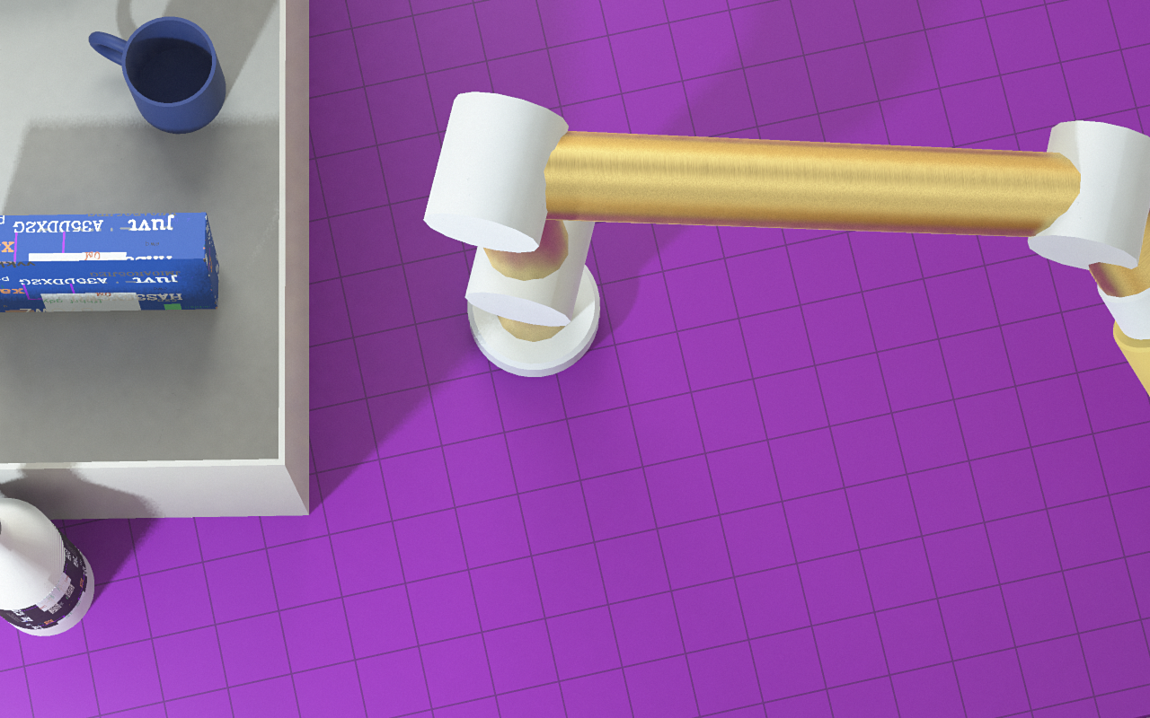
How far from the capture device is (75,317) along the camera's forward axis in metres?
2.522

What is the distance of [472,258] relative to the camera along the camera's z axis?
253.6cm

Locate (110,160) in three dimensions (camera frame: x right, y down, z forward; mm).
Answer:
(-366, -157, 2549)

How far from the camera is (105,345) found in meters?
2.518

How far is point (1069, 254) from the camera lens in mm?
2266

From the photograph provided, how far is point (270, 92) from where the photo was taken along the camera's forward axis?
100.83 inches

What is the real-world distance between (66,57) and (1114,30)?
0.836 meters

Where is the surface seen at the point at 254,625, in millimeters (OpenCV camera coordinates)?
(-246, 204, 2475)

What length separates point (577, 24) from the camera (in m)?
2.577

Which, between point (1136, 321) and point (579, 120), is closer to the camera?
point (1136, 321)

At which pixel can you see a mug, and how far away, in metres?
(169, 73), 2.560 metres

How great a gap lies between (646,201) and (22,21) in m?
0.670

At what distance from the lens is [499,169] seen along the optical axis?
210.0 centimetres

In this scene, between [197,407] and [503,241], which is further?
[197,407]

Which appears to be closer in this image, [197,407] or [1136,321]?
[1136,321]

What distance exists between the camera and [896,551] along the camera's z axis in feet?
8.164

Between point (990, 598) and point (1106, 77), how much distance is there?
0.430m

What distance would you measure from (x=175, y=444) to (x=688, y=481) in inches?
15.69
